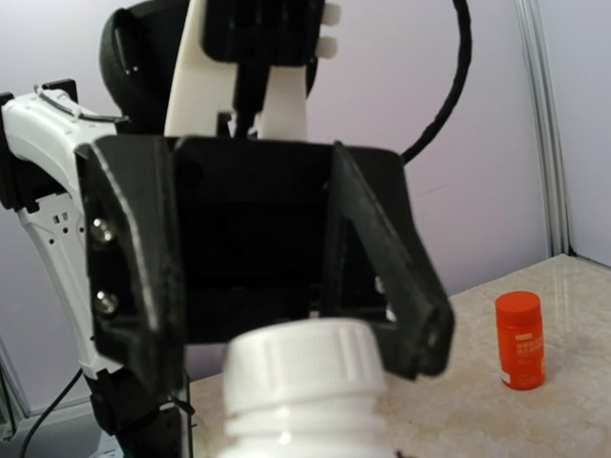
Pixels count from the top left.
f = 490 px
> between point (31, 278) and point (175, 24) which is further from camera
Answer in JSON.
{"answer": "point (31, 278)"}
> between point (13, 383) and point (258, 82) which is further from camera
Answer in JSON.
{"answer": "point (13, 383)"}
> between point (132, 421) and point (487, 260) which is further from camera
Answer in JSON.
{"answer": "point (487, 260)"}
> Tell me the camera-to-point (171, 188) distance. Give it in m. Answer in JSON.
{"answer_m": 0.113}
